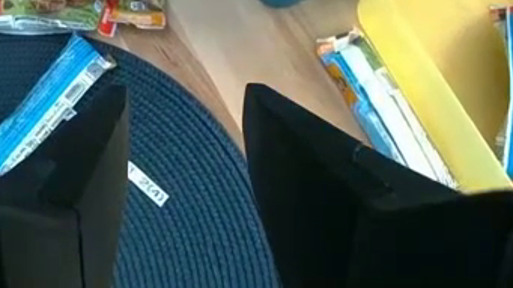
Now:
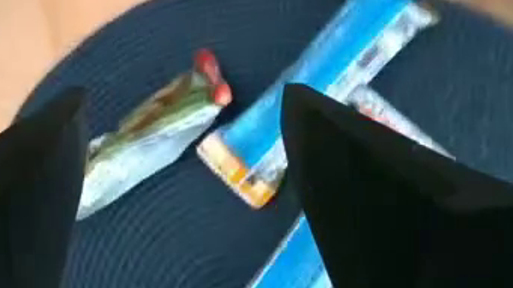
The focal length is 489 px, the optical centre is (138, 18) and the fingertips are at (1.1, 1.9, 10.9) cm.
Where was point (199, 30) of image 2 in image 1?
out of view
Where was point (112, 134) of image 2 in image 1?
out of view
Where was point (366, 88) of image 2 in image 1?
[70, 110]
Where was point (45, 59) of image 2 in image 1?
out of view
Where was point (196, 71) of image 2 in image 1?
out of view
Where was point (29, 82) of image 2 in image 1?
out of view
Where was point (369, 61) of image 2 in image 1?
[73, 92]
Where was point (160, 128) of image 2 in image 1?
out of view
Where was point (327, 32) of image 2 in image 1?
[47, 74]
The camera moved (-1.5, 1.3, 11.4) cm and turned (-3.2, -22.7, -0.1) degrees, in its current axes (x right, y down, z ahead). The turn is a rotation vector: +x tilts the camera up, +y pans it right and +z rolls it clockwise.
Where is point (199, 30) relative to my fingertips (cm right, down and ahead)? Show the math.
Match in image 1: out of view, so can't triangulate
Estimated depth ≈ 27.9 cm
Right of the camera = (x - centre x) · depth / focal length = (199 - 138) · 27.9 / 489 = 3.5 cm
Down from the camera = (y - centre y) · depth / focal length = (30 - 18) · 27.9 / 489 = 0.7 cm
From the fingertips = (right, down, depth) - fingertips = (3.5, 0.7, 27.9) - (1.1, 1.9, 10.9) = (2.4, -1.2, 17.0) cm
If I closed now, would that point be between the fingertips? no
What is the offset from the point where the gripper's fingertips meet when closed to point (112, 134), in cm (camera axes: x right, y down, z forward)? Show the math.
Match in image 1: out of view, so can't triangulate
Estimated depth ≈ 26.1 cm
Right of the camera = (x - centre x) · depth / focal length = (112 - 138) · 26.1 / 489 = -1.4 cm
Down from the camera = (y - centre y) · depth / focal length = (134 - 18) · 26.1 / 489 = 6.2 cm
From the fingertips = (right, down, depth) - fingertips = (-1.4, 6.2, 26.1) - (1.1, 1.9, 10.9) = (-2.5, 4.3, 15.2) cm
If I closed now, would that point be between the fingertips? no
